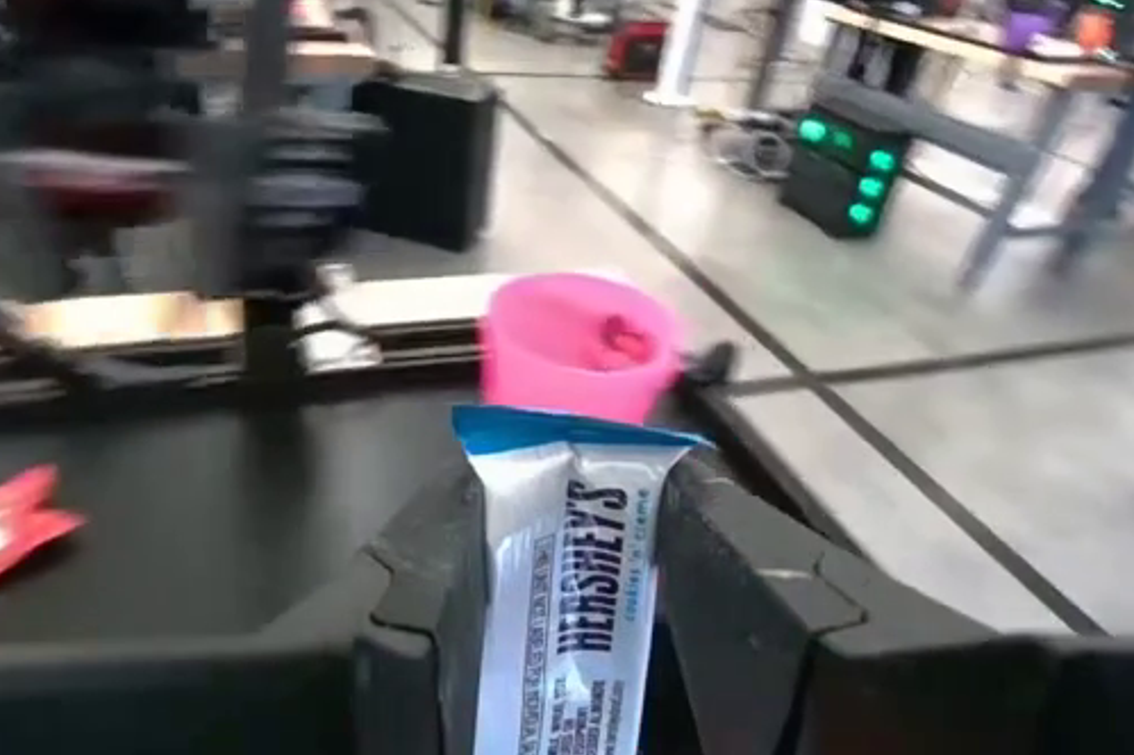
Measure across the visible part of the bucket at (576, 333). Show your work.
Real span: about 13.8 cm
Edges: (481, 331), (677, 358)
Apparent span = sqrt((677 - 481)^2 + (358 - 331)^2) = 198 px
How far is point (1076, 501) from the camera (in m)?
1.933
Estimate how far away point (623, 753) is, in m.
0.106
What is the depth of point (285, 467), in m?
0.555
